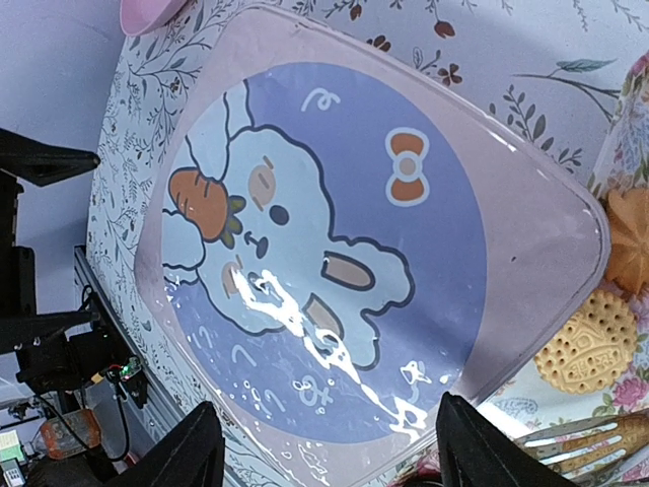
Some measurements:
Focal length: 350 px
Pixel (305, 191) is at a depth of 12.6 cm.
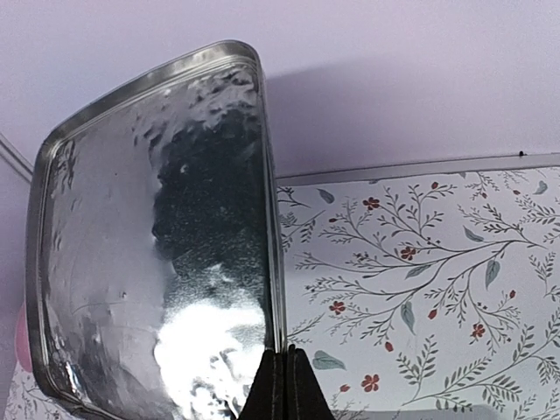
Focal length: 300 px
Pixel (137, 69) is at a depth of 30.1 cm.
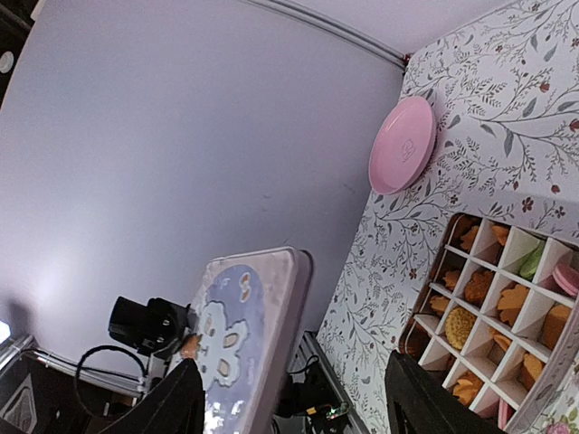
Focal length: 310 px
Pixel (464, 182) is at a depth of 38.1 cm.
